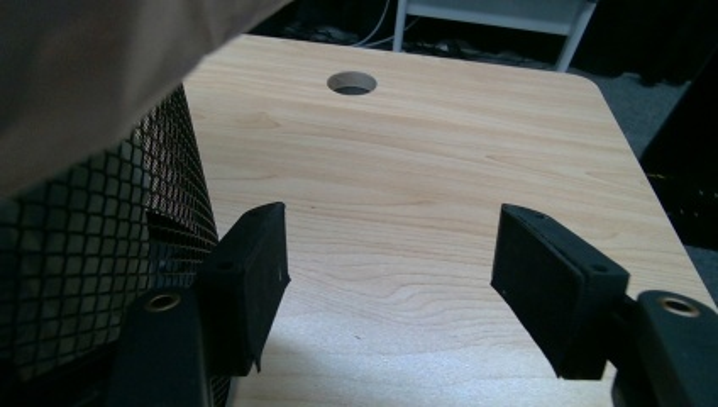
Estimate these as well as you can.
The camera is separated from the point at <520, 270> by nine centimetres.
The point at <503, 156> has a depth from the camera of twenty-nine centimetres.
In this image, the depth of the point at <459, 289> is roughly twenty-one centimetres.
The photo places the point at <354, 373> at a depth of seventeen centimetres.
